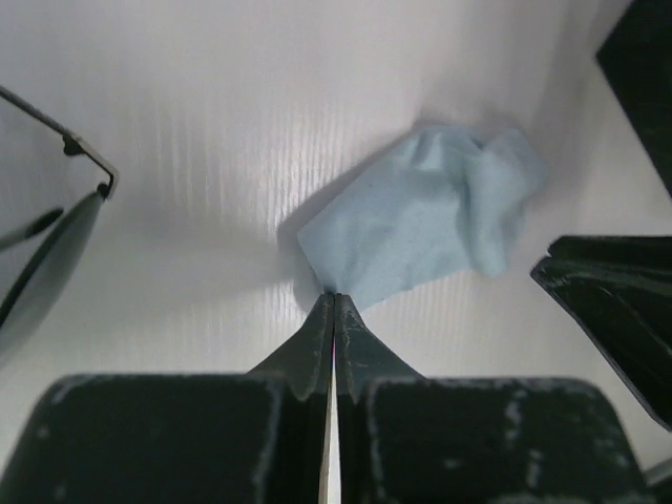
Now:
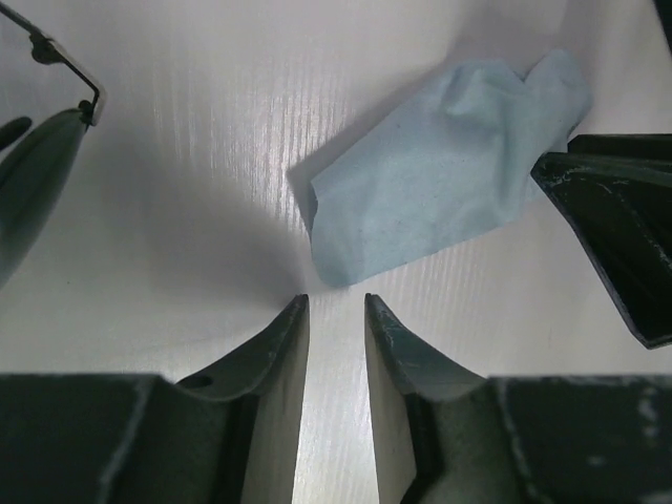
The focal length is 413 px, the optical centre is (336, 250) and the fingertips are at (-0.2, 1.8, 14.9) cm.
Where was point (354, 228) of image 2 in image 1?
[338, 268]
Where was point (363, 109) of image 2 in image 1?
[338, 172]
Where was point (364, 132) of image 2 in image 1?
[340, 191]
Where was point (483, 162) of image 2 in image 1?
[448, 210]
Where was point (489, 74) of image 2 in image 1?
[449, 137]
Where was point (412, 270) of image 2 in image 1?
[390, 306]
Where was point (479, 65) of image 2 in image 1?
[440, 129]
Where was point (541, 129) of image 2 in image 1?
[500, 191]
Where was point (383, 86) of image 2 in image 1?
[355, 151]
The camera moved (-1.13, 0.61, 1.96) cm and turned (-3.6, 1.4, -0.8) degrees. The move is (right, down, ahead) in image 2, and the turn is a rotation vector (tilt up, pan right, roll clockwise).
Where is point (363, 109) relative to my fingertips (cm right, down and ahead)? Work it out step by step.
Match in image 1: (338, 172)
Lens distortion: small
With the camera's turn undone = (338, 172) rotated by (3.6, -1.4, 0.8) degrees = (329, 145)
Disparity in y = 145 − 109 = 36 px
Pixels from centre = 145 − 250 = -105 px
Depth = (focal length × move down − pixels from centre × move ahead) / disparity = (413 × 0.61 − (-105) × 1.96) / 36 = (251.93 − (-205.8)) / 36 = 457.73 / 36 = 12.7 cm
Right of the camera = (x − centre x) × depth / focal length = (363 − 336) × 12.7 / 413 = 0.8 cm
Down from the camera = (y − centre y) × depth / focal length = (109 − 250) × 12.7 / 413 = -4.3 cm
Offset = (right, down, depth) − fingertips = (0.8, -4.3, 12.7) − (-0.2, 1.8, 14.9) = (1.0, -6.1, -2.2) cm
Is that point where the fingertips would close? no
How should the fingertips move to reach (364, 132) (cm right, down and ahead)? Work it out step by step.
Match in image 1: (340, 191)
Lens distortion: small
With the camera's turn undone = (340, 191) rotated by (3.6, -1.4, 0.8) degrees = (331, 164)
Disparity in x = 331 − 364 = -33 px
Pixels from centre = 331 − 336 = -5 px
Depth = (focal length × move right − pixels from centre × move ahead) / disparity = (413 × (-1.13) − (-5) × 1.96) / (-33) = (-466.69 − (-9.8)) / (-33) = -456.89 / (-33) = 13.8 cm
Right of the camera = (x − centre x) × depth / focal length = (364 − 336) × 13.8 / 413 = 0.9 cm
Down from the camera = (y − centre y) × depth / focal length = (132 − 250) × 13.8 / 413 = -3.9 cm
Offset = (right, down, depth) − fingertips = (0.9, -3.9, 13.8) − (-0.2, 1.8, 14.9) = (1.1, -5.7, -1.1) cm
Is that point where the fingertips would close? no
